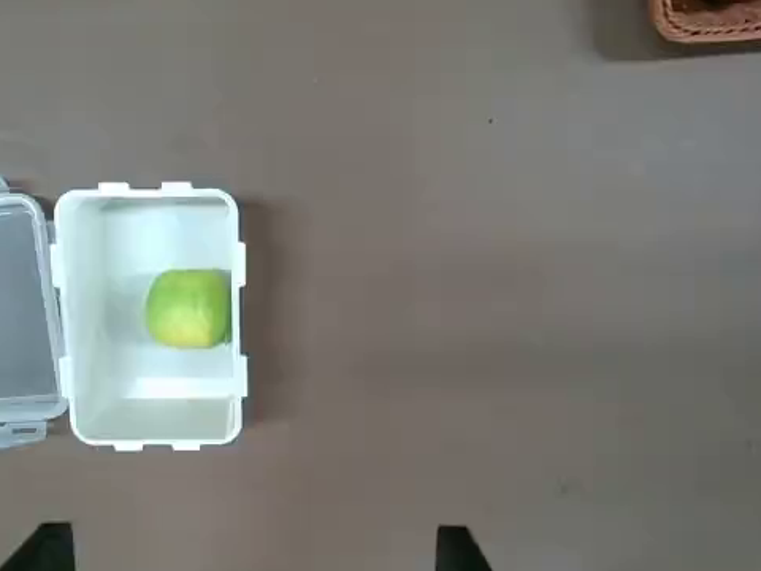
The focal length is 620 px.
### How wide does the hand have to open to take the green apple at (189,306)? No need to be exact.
The green apple at (189,306): about 0.07 m.

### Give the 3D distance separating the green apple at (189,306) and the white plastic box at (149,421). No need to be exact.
They're about 0.13 m apart.

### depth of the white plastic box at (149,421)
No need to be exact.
0.58 m from the camera.

